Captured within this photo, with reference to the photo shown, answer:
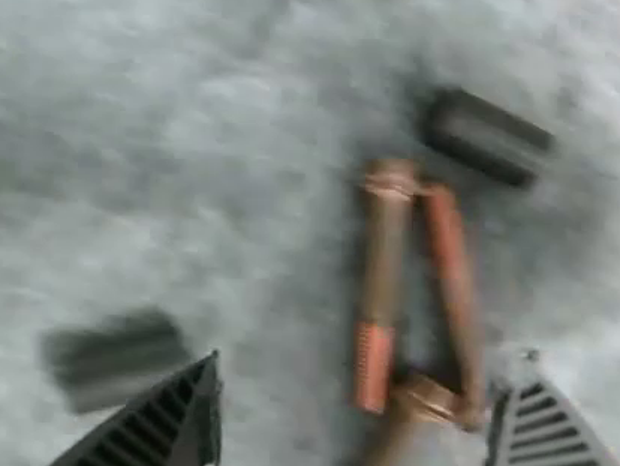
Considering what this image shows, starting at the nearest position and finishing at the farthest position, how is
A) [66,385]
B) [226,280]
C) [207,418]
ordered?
[207,418] → [66,385] → [226,280]

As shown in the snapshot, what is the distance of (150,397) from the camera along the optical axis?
0.115 meters

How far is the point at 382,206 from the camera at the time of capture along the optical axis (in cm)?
19.7

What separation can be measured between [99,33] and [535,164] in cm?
12.8

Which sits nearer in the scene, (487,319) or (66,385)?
(66,385)

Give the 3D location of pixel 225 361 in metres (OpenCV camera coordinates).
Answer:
(-0.025, 0.038, 0.196)

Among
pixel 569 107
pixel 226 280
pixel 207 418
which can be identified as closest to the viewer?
pixel 207 418

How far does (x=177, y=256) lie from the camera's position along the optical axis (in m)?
0.193

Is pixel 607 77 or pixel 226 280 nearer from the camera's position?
pixel 226 280

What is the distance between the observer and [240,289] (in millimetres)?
197

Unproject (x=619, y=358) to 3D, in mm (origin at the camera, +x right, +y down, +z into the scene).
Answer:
(97, 40, 222)

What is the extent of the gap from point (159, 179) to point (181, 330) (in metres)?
0.044

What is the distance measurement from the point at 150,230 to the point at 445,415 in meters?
0.101

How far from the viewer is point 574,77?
21.8 centimetres

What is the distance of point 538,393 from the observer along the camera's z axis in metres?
0.105

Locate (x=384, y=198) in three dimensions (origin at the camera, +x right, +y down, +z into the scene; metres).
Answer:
(0.021, -0.010, 0.196)

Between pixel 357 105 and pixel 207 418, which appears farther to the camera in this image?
pixel 357 105

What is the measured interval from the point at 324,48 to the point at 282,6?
17mm

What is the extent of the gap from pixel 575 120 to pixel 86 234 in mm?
151

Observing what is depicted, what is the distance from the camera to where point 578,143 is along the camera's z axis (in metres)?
0.218

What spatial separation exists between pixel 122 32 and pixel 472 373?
14.1cm

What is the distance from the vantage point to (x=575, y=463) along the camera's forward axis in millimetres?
90

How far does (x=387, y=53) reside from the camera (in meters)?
0.206
